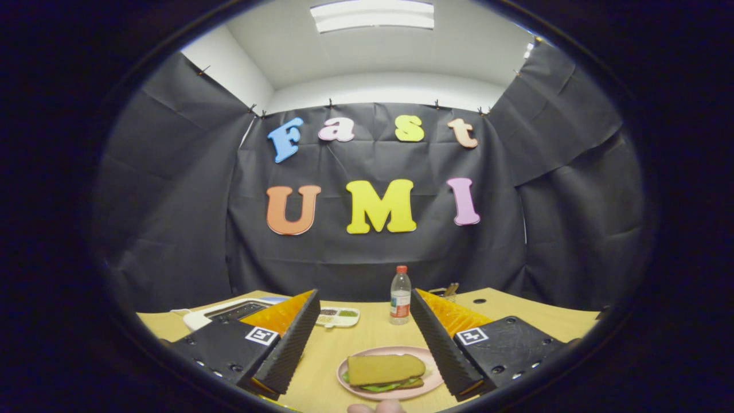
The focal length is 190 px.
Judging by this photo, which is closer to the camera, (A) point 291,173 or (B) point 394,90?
(A) point 291,173

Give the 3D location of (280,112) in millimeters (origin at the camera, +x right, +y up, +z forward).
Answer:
(-680, 821, 1059)

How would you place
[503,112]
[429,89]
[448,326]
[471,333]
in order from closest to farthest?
[471,333] < [448,326] < [503,112] < [429,89]

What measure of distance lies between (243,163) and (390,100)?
1127mm

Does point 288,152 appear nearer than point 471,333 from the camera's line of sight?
No

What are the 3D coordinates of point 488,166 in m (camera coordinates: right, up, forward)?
(0.727, 0.306, 0.959)

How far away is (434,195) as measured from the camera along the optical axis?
3.185ft

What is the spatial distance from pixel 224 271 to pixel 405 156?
1290mm

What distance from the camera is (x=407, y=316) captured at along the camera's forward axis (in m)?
0.471

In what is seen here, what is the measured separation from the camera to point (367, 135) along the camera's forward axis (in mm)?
1038

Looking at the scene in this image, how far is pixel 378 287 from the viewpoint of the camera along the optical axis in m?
0.849

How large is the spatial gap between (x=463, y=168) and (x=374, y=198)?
57.5cm

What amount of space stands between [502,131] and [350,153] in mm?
1064

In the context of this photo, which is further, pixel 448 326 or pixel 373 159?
pixel 373 159

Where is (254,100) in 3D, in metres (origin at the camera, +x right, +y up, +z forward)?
(-1.236, 1.310, 1.272)

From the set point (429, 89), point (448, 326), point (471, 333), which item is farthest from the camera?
point (429, 89)

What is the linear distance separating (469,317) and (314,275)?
34.95 inches

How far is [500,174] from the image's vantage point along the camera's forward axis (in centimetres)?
91.7

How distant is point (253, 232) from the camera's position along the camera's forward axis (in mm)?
846

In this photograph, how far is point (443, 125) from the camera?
1054 mm

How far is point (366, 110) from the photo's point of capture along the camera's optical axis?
3.507ft

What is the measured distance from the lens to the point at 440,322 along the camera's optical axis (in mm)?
86

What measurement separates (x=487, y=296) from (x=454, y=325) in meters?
0.724
